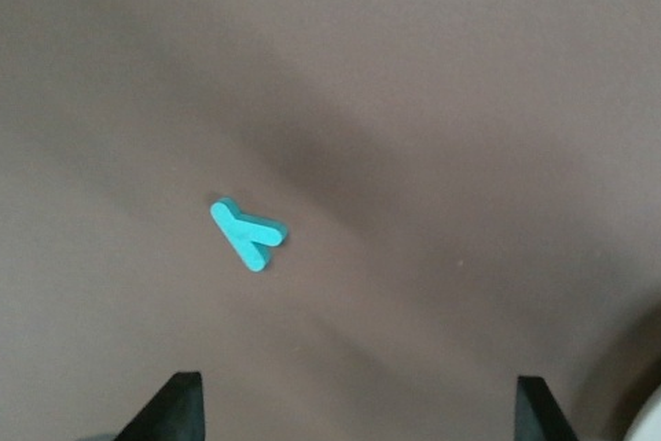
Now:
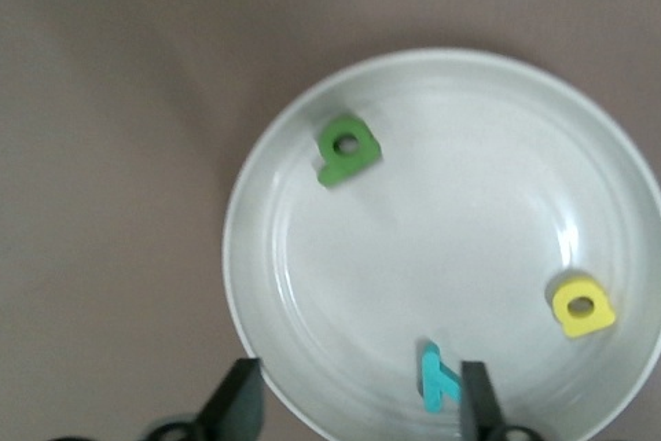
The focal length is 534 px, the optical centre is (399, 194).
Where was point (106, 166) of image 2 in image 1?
out of view
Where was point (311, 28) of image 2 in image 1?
[635, 289]
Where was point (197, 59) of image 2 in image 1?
[511, 343]
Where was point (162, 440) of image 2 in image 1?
on the gripper
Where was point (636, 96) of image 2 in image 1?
out of view
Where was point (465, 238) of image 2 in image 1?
out of view
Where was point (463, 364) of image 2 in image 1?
on the gripper
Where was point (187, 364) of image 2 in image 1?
out of view
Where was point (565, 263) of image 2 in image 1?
out of view
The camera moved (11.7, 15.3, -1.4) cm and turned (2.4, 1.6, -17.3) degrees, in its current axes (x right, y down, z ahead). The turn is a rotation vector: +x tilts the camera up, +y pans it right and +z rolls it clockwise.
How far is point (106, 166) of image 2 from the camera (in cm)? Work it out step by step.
In image 1: out of view, so can't triangulate
Depth: about 27.3 cm
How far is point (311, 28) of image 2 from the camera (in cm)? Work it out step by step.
In image 1: (635, 289)
Lens distortion: small
Corrected for the turn = (635, 289) rotated by (-2.4, -1.6, 17.3) degrees = (578, 375)
Shift in y = 375 - 28 = 347 px
Pixels from centre = 375 - 194 = 181 px
Depth = (focal length * move down - pixels from centre * move ahead) / shift = (534 * 15.3 - 181 * (-1.4)) / 347 = (8170.2 - (-253.4)) / 347 = 8423.6 / 347 = 24.3 cm
